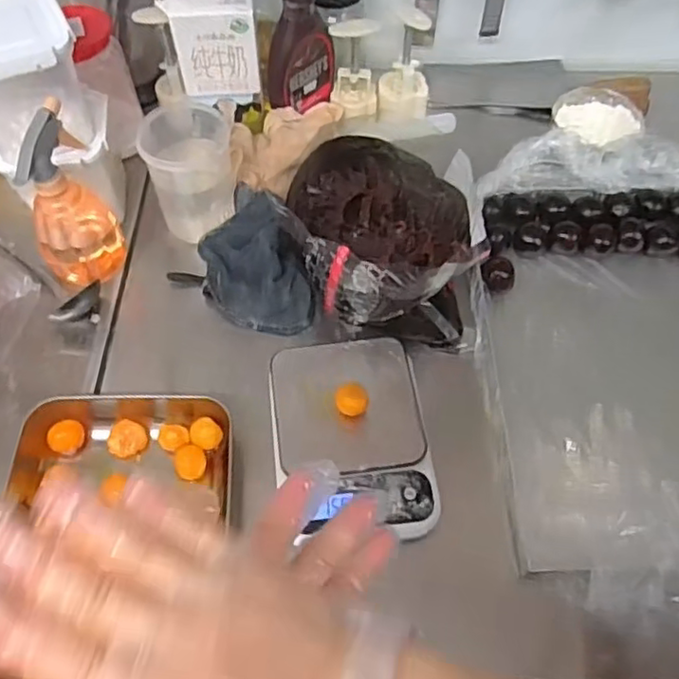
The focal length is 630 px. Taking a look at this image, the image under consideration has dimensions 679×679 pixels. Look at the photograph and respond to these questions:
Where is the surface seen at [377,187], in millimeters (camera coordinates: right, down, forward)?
(40, -158, 657)

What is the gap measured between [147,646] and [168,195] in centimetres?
56.9

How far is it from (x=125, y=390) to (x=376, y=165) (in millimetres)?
352

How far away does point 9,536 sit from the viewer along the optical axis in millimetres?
234

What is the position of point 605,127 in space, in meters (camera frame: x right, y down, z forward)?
(0.350, -0.280, 0.834)

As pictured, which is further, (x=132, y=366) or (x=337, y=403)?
(x=132, y=366)

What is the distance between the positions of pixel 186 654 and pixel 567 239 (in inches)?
25.82

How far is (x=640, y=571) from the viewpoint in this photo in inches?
21.40

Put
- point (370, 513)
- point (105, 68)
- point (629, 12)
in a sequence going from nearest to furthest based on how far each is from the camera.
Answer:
point (370, 513), point (105, 68), point (629, 12)

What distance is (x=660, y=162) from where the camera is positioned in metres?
0.76

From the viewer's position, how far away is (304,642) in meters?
0.24

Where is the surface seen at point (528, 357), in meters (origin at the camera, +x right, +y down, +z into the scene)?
(0.208, 0.019, 0.700)

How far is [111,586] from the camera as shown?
238 millimetres

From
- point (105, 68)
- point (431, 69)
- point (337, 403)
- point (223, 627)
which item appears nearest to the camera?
point (223, 627)

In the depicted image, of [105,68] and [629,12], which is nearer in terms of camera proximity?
[105,68]

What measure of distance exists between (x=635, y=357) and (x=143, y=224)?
0.61m

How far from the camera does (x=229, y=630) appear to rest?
0.23 meters

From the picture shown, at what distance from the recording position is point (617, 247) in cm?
74.3

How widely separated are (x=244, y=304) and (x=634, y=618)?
0.47 meters

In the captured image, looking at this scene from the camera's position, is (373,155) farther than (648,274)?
No

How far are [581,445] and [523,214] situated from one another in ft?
0.93

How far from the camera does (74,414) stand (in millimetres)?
646

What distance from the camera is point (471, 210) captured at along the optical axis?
0.66 metres
